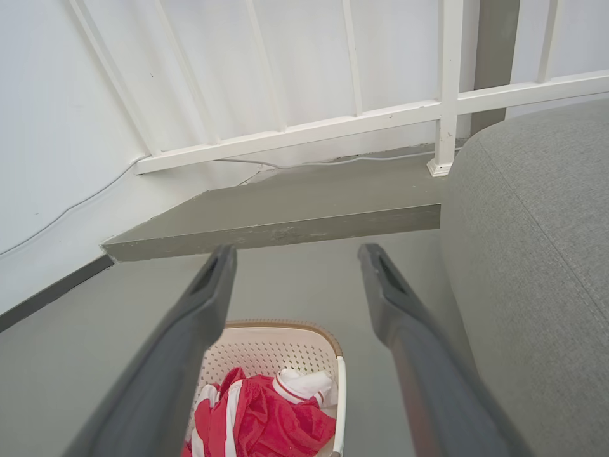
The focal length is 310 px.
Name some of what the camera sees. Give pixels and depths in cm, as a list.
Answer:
- basket (274, 351): 50.7 cm

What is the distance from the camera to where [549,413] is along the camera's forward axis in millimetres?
224

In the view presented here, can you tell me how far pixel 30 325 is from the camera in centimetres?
80.6

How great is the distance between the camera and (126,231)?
94.2 cm

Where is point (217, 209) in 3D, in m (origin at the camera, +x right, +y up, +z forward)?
(-0.263, 0.060, 0.932)

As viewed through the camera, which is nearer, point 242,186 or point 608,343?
point 608,343

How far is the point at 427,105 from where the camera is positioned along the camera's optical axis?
719 mm

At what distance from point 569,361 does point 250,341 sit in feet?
1.325

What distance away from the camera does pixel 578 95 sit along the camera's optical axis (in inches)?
26.41

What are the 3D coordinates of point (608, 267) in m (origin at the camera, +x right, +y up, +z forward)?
(0.215, -0.028, 0.221)

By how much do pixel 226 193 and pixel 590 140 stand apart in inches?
34.50

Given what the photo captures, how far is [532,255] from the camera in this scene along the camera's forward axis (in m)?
0.273

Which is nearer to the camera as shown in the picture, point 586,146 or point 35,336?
point 586,146

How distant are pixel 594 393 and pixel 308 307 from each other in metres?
0.496

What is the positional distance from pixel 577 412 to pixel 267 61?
0.748 m

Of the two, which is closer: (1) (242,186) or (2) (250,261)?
(2) (250,261)

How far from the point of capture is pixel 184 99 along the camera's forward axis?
0.902 m

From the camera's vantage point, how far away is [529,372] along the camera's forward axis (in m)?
0.250
